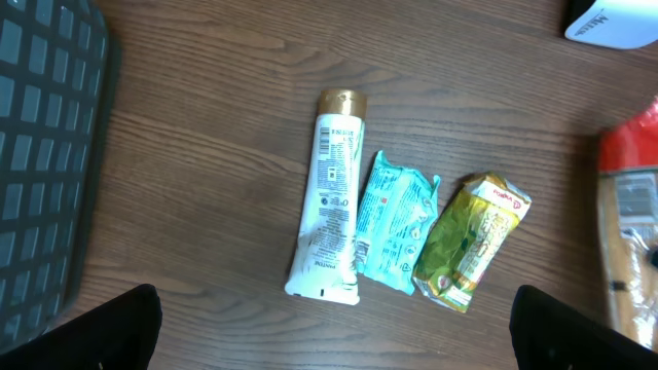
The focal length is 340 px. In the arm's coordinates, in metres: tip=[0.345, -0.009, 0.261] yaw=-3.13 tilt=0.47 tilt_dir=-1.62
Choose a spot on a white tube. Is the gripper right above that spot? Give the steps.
White tube: at (323, 271)
Spot straight below the gripper: (321, 222)
Gap right in the image ≈ 0.001 m
Gap up in the image ≈ -0.048 m
Image right, in the arm's axes = (cos(yaw), sin(yaw)) = (cos(-3.13), sin(-3.13)) = (-1.000, -0.012)
Image up, in the arm's axes = (-sin(yaw), cos(yaw)) = (0.012, -1.000)
Move = gap right × image right + gap up × image up = 0.001 × (-1.000, -0.012) + (-0.048) × (0.012, -1.000) = (-0.002, 0.048) m
Target = tip + move = (0.345, -0.009) + (-0.002, 0.048) = (0.343, 0.039) m
Distance to move = √((-0.002)² + 0.048²) = 0.048 m
Lined up (within 0.02 m)? 0.048 ≥ 0.02, so no
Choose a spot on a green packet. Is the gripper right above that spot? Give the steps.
Green packet: at (398, 207)
Spot straight below the gripper: (321, 222)
Gap right in the image ≈ 0.077 m
Gap up in the image ≈ 0.016 m
Image right, in the arm's axes = (cos(yaw), sin(yaw)) = (cos(-3.13), sin(-3.13)) = (-1.000, -0.012)
Image up, in the arm's axes = (-sin(yaw), cos(yaw)) = (0.012, -1.000)
Move = gap right × image right + gap up × image up = 0.077 × (-1.000, -0.012) + 0.016 × (0.012, -1.000) = (-0.077, -0.017) m
Target = tip + move = (0.345, -0.009) + (-0.077, -0.017) = (0.268, -0.026) m
Distance to move = √((-0.077)² + (-0.017)²) = 0.079 m
Lined up (within 0.02 m)? 0.079 ≥ 0.02, so no
